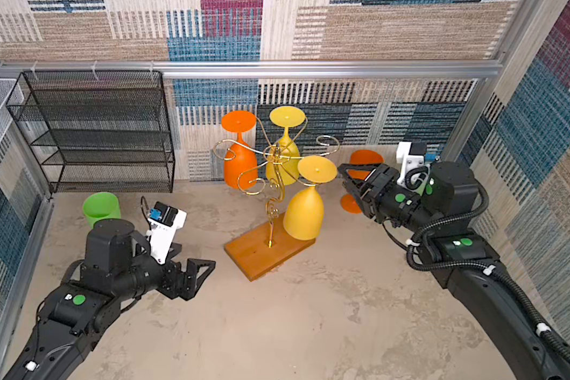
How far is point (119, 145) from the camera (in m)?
1.168
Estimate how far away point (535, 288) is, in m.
0.898
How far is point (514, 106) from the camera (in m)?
0.949
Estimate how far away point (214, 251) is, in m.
1.080
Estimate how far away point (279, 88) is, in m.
1.047
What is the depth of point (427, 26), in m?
0.926
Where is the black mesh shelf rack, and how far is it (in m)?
(91, 131), 1.130 m
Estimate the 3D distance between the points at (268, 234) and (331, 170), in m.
0.316
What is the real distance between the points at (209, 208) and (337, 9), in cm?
59.0
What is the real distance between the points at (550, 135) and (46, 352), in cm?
101.0
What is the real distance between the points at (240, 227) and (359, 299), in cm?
36.1
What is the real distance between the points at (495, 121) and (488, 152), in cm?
7.6
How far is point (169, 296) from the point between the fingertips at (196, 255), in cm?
11.2
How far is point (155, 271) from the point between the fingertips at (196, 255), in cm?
11.8
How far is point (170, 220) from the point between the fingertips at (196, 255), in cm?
12.5
